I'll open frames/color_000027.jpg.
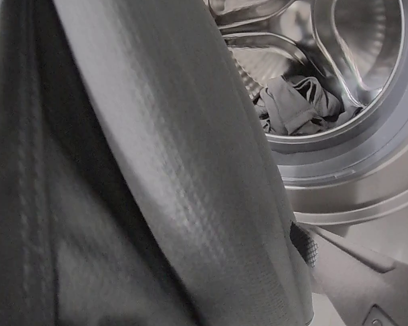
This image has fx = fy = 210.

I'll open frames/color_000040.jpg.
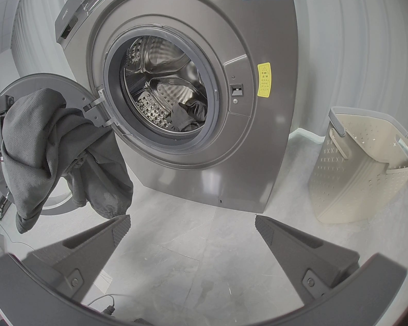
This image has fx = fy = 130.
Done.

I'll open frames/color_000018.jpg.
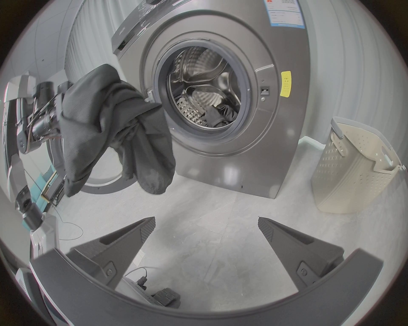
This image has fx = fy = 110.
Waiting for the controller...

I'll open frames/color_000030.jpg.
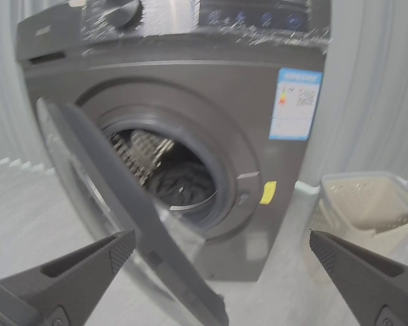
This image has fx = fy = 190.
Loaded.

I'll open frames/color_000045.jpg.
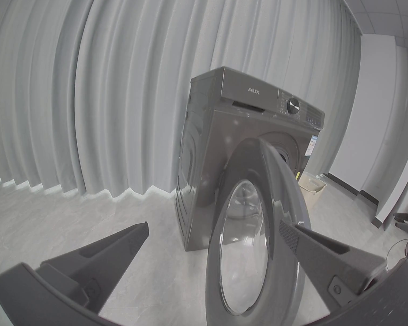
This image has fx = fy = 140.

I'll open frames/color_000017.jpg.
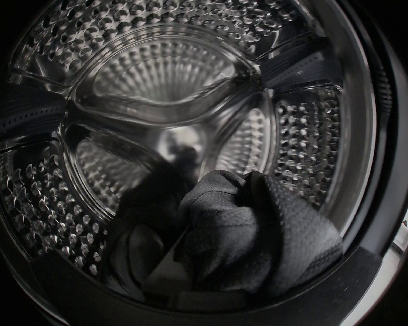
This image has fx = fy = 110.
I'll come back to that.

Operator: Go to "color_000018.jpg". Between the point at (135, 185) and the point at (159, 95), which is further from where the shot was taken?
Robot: My answer is the point at (135, 185).
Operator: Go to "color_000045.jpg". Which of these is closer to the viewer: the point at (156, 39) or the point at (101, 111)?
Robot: The closer one is the point at (156, 39).
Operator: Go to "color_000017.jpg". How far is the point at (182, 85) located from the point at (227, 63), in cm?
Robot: I'd say 12.4 cm.
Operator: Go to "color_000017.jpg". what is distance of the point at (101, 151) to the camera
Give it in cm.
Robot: Estimated at 15.8 cm.
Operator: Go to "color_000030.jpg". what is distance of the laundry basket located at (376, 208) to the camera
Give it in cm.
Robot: Somewhere near 62.3 cm.
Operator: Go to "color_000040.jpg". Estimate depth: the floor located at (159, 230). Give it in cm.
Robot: I'd say 52.3 cm.
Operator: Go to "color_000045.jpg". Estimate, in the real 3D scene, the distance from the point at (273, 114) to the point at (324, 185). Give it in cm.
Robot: Looks like 101.7 cm.
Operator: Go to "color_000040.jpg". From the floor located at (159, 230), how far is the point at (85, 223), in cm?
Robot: Roughly 48.7 cm.
